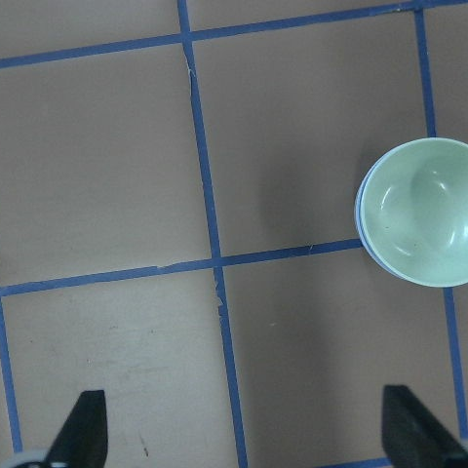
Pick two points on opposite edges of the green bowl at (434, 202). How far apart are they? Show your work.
Actual size ≈ 13.5 cm
Opposite edges: (434, 138), (434, 286)
Size in the image = 286 − 138 = 148 px
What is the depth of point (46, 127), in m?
0.473
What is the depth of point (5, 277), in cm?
48.0
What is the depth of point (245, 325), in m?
0.480
